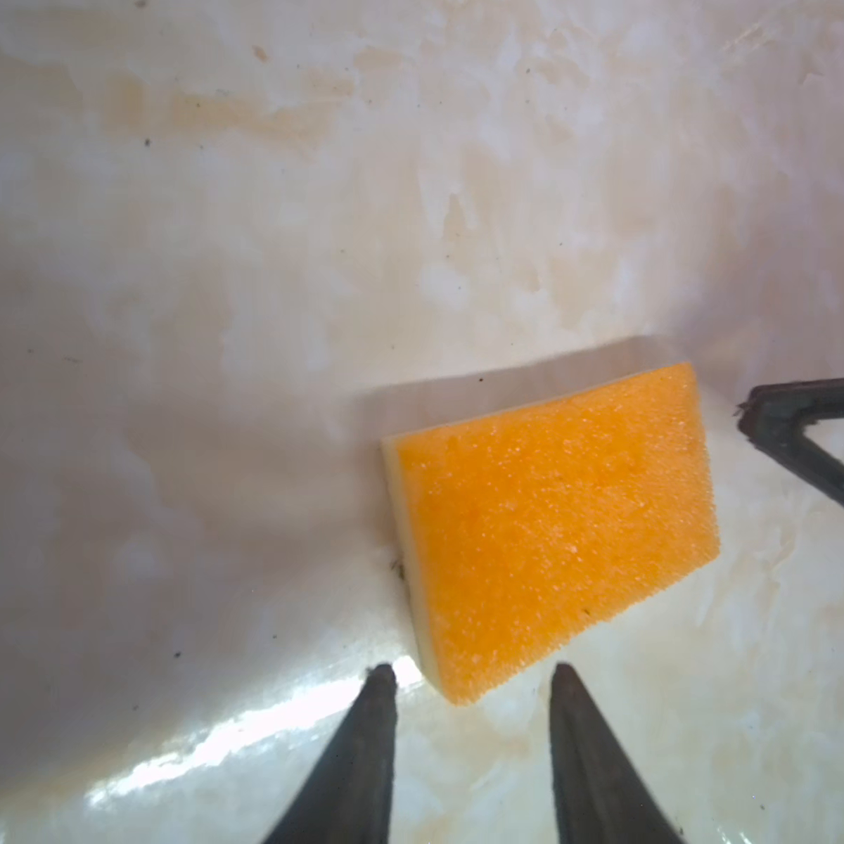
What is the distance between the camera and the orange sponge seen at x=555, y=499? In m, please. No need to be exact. 0.14 meters
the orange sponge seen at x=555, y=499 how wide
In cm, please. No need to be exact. 7 centimeters
